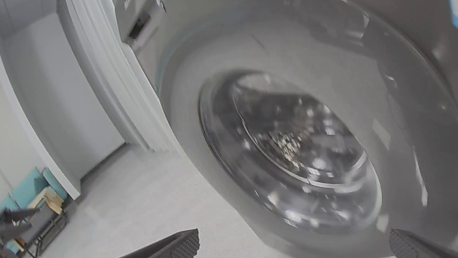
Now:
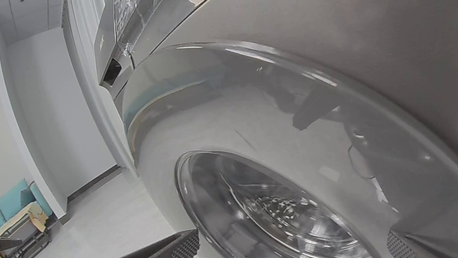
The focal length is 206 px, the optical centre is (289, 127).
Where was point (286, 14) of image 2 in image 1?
out of view
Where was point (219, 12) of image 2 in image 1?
out of view
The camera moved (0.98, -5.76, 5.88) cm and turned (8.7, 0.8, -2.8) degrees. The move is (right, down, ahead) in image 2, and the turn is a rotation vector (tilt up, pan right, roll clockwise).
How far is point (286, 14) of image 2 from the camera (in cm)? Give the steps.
Match in image 1: out of view, so can't triangulate
Depth ≈ 9.1 cm
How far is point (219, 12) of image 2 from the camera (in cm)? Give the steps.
Match in image 1: out of view, so can't triangulate
Depth ≈ 10.6 cm
